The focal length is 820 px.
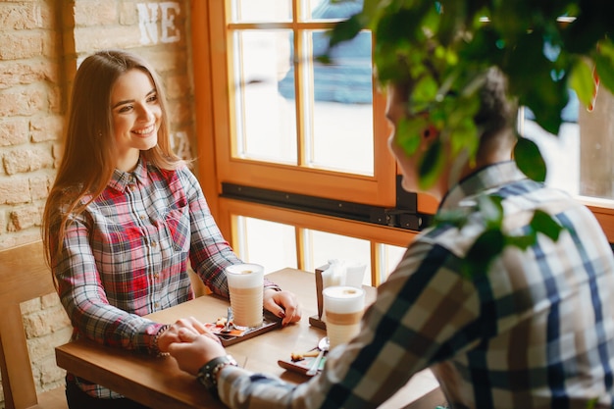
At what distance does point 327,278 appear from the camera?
180 centimetres

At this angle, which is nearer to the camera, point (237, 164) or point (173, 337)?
point (173, 337)

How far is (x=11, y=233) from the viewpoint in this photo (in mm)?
2529

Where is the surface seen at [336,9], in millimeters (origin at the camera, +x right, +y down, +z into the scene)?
(93, -608, 2559)

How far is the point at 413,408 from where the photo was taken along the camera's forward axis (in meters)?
1.49

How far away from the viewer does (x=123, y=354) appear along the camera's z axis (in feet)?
5.76

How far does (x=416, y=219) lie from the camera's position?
2.45 metres

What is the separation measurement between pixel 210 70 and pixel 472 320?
6.53 ft

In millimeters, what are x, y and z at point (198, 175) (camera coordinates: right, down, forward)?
(-406, -110, 3074)

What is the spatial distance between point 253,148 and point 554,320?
1.88 metres

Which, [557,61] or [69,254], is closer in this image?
[557,61]

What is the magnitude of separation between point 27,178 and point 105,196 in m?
0.58

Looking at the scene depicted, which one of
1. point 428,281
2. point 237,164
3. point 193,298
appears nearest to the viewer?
point 428,281

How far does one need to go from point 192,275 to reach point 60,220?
1033mm

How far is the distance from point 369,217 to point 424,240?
139cm

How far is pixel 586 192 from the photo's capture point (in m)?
2.14

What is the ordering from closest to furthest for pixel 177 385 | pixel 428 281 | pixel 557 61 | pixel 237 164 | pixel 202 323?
pixel 557 61
pixel 428 281
pixel 177 385
pixel 202 323
pixel 237 164

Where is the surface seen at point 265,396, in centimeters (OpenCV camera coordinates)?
(-7, 32, 136)

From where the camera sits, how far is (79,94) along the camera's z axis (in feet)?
7.07

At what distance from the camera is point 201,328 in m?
1.72

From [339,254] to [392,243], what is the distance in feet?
0.91

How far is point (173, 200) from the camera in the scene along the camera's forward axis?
2.25m

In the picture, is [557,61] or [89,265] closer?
[557,61]
